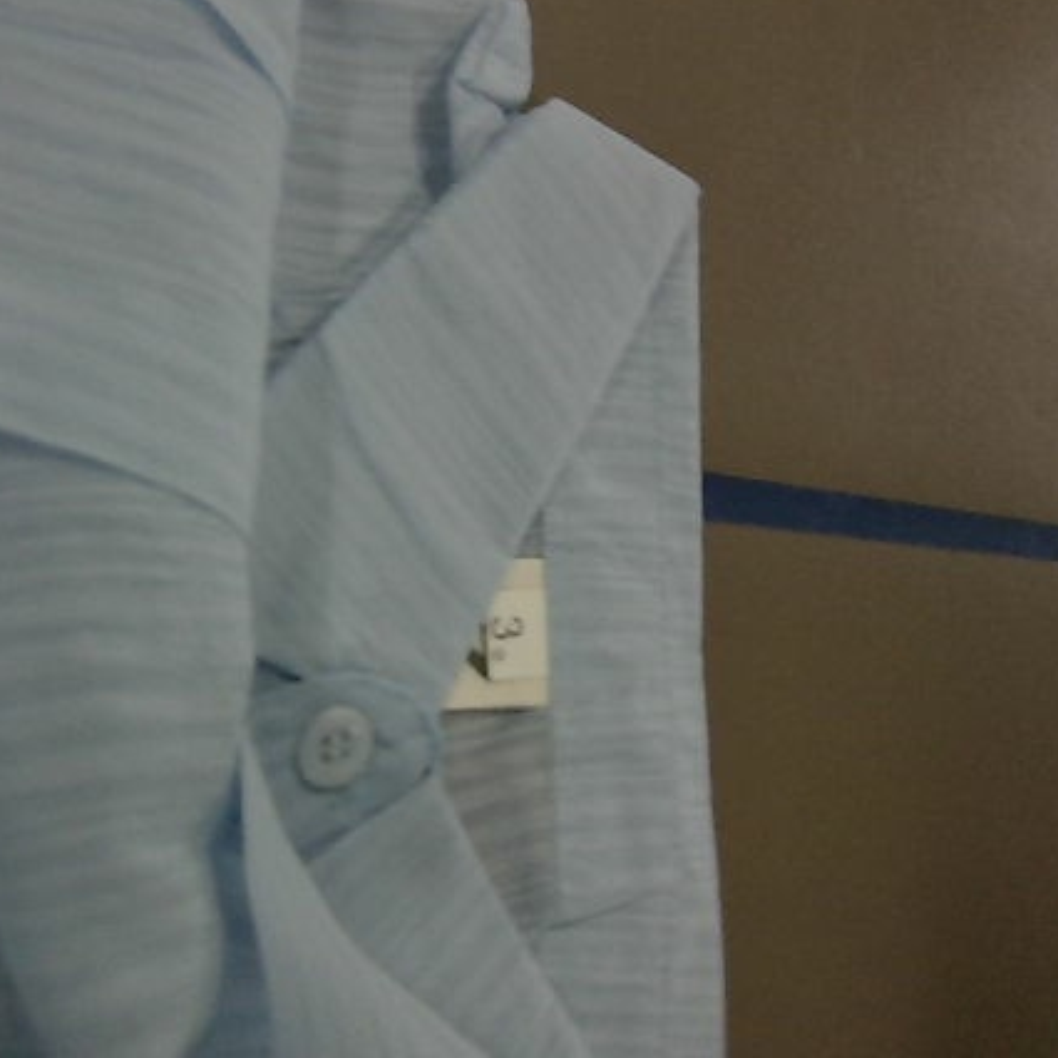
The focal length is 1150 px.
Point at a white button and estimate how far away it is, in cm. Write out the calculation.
Pixel: (336, 746)
Edge pixels: (316, 788), (355, 710)
Size in the image = √((355 - 316)² + (788 - 710)²) = 87 px
True size ≈ 1.3 cm
Depth = focal length · true size / size in the image = 1150 · 1.3 / 87 = 17.2 cm
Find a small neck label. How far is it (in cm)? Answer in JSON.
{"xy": [512, 656], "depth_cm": 19.5}
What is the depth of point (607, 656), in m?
0.205
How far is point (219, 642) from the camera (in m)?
0.148
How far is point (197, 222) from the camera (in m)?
0.159
